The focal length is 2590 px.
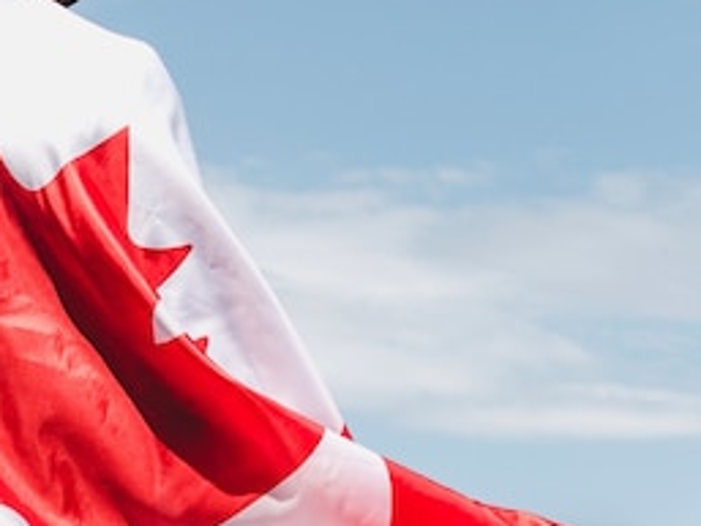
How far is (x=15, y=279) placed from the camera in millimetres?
4090

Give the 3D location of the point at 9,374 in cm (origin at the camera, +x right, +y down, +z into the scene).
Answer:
(-53, 17, 404)

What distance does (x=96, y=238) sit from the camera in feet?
13.5

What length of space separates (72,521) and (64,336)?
29cm

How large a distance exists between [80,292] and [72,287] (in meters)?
0.02

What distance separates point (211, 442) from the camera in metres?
4.20

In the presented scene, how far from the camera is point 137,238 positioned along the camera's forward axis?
4194 millimetres

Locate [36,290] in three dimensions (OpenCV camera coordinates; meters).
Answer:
(-0.50, 0.04, 4.11)

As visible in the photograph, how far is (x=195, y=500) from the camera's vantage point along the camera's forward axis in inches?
164

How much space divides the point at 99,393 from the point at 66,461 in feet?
0.39

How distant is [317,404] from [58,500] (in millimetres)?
520

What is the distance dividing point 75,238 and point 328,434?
0.57 m

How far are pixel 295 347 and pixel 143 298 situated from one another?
0.35 meters

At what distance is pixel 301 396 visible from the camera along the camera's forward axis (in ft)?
14.3

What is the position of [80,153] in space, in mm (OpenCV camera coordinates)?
(-430, -174, 4128)

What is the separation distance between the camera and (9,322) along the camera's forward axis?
406 centimetres

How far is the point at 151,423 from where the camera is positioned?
164 inches

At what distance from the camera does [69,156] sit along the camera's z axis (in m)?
4.11
